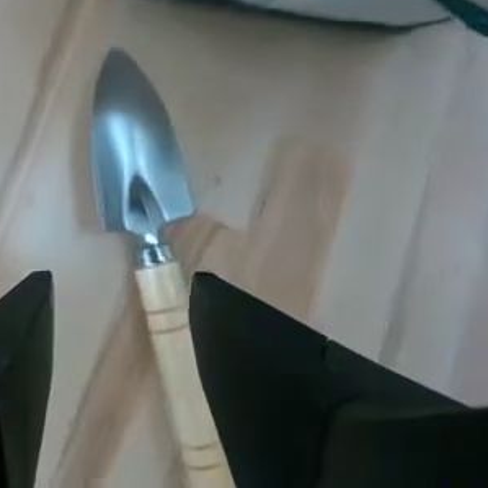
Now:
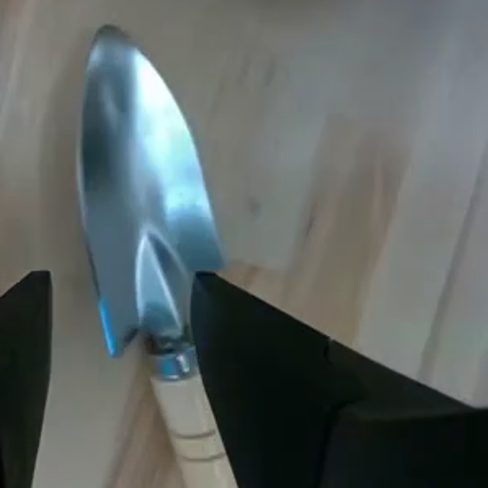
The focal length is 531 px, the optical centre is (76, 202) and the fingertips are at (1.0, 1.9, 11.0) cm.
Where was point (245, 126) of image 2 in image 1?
[214, 130]
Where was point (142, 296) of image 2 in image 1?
[130, 211]
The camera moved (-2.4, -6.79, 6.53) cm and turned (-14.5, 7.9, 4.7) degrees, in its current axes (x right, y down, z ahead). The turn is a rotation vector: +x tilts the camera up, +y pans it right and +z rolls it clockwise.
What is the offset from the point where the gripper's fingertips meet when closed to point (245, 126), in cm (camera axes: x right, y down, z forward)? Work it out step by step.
In image 1: (214, 130)
Lens distortion: small
With the camera's turn undone = (214, 130) rotated by (14.5, -7.9, -4.7) degrees = (133, -20)
Parallax in y = -20 - 126 = -146 px
Pixels from centre = -20 - 202 = -222 px
Depth = (focal length * move down - pixels from centre * move ahead) / parallax = (531 * (-6.79) - (-222) * 6.53) / (-146) = (-3605.49 - (-1449.66)) / (-146) = -2155.83 / (-146) = 14.8 cm
Right of the camera = (x - centre x) * depth / focal length = (245 - 76) * 14.8 / 531 = 4.7 cm
Down from the camera = (y - centre y) * depth / focal length = (126 - 202) * 14.8 / 531 = -2.1 cm
Offset = (right, down, depth) - fingertips = (4.7, -2.1, 14.8) - (1.0, 1.9, 11.0) = (3.7, -4.0, 3.8) cm
Is that point where the fingertips would close? no
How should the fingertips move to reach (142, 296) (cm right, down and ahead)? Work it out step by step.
In image 1: (130, 211)
Lens distortion: small
With the camera's turn undone = (130, 211) rotated by (14.5, -7.9, -4.7) degrees = (52, 73)
Parallax in y = 73 - 296 = -223 px
Pixels from centre = 73 - 202 = -129 px
Depth = (focal length * move down - pixels from centre * move ahead) / parallax = (531 * (-6.79) - (-129) * 6.53) / (-223) = (-3605.49 - (-842.37)) / (-223) = -2763.12 / (-223) = 12.4 cm
Right of the camera = (x - centre x) * depth / focal length = (142 - 76) * 12.4 / 531 = 1.5 cm
Down from the camera = (y - centre y) * depth / focal length = (296 - 202) * 12.4 / 531 = 2.2 cm
Offset = (right, down, depth) - fingertips = (1.5, 2.2, 12.4) - (1.0, 1.9, 11.0) = (0.5, 0.3, 1.4) cm
Is that point where the fingertips would close? maybe
